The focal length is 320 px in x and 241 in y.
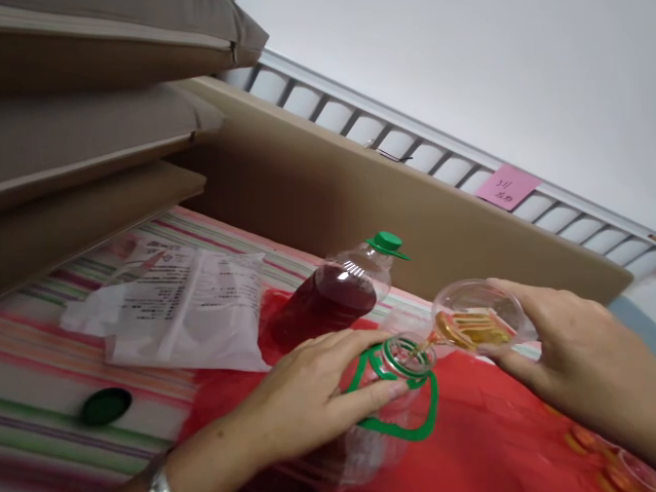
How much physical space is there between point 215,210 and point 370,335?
734mm

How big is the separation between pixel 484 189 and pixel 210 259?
79.2 centimetres

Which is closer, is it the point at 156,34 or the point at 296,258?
the point at 156,34

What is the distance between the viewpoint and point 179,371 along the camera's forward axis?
1.450ft

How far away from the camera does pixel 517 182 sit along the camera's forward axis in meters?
0.88

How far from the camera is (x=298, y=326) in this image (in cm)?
53.5

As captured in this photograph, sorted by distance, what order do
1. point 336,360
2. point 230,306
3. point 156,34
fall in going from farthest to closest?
1. point 230,306
2. point 156,34
3. point 336,360

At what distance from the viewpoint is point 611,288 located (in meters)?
0.94

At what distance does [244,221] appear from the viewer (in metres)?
0.87

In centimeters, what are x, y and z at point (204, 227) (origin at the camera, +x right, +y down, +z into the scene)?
(-28.3, -5.8, 76.8)

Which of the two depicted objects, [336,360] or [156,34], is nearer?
[336,360]

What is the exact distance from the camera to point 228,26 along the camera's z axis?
37.7cm

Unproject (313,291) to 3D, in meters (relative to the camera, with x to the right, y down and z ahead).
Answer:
(-0.020, 0.088, 0.494)

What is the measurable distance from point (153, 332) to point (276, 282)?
272mm

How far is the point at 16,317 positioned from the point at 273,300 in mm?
338

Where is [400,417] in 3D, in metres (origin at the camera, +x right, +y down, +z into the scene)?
(0.057, 0.172, 0.258)

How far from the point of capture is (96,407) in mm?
371

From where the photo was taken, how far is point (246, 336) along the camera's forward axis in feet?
1.56

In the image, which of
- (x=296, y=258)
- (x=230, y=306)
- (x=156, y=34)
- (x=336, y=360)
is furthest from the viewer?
(x=296, y=258)

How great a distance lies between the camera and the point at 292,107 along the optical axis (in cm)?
85.3

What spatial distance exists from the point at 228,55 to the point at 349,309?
49.0 cm

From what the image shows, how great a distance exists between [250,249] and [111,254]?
261 mm

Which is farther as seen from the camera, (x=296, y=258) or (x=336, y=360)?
(x=296, y=258)
